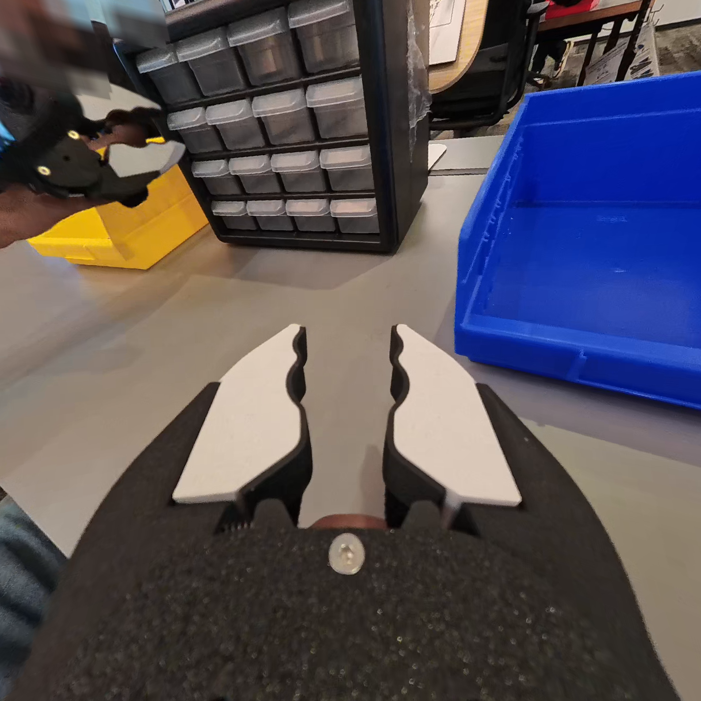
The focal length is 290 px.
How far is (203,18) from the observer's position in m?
0.236

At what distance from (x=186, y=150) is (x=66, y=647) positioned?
0.441 m

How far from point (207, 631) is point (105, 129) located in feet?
1.358

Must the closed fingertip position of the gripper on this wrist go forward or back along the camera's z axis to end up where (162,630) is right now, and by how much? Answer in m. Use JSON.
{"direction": "back", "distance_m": 0.102}

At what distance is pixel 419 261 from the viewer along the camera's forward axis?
31.7 cm

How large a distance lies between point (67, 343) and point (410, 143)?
43.7 centimetres

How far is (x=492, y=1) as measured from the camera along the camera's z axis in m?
1.195

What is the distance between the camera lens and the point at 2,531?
0.911 feet

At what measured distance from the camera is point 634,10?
130.9 cm

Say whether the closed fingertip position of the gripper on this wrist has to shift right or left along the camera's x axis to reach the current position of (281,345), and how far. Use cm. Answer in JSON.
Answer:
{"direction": "left", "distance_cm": 2.5}

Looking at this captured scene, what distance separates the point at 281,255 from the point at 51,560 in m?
0.387

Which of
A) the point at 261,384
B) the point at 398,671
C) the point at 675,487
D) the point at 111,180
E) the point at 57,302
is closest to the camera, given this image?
the point at 398,671

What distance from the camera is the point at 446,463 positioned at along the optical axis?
68mm

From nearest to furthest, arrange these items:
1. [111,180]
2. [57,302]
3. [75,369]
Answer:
[111,180] → [75,369] → [57,302]

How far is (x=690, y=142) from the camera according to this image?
0.267m

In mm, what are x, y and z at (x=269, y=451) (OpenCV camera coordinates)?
(-20, 24, 71)

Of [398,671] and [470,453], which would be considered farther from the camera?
[470,453]

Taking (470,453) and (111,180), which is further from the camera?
(111,180)

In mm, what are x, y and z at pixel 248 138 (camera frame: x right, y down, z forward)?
(-106, -222, 308)

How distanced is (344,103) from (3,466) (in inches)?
15.91

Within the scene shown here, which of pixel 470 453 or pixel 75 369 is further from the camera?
pixel 75 369

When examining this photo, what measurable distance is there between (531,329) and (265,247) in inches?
13.84

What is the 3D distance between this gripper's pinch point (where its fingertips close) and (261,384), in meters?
0.062

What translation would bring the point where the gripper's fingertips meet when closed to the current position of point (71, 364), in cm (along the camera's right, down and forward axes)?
(-28.9, 2.4, 16.2)

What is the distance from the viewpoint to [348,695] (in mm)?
36

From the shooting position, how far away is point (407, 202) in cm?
33.2

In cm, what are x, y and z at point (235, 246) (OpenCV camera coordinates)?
(-16.6, -15.1, 42.6)
